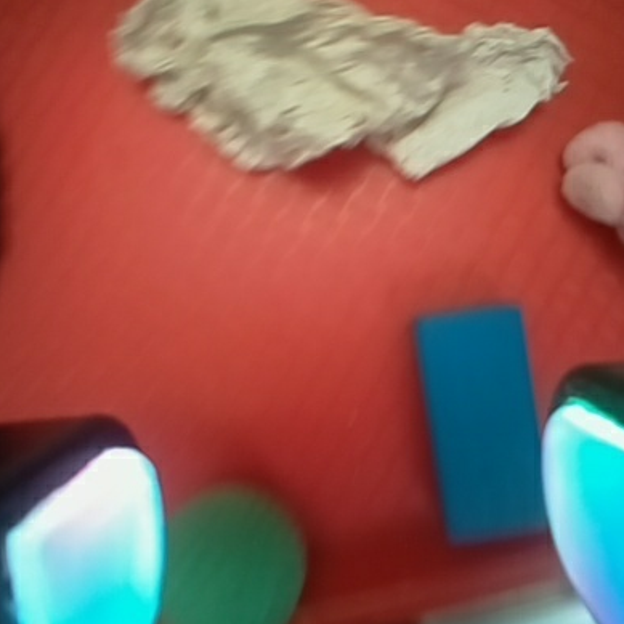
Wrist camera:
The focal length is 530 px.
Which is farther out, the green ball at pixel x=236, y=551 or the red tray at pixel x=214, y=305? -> The red tray lies farther out.
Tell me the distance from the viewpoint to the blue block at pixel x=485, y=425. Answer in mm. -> It's 139 mm away.
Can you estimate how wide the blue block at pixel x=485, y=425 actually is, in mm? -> Best guess: 28 mm.
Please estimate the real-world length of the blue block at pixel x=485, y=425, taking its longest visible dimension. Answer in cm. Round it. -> close to 6 cm
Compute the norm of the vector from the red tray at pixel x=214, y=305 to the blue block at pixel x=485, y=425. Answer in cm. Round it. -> 8 cm
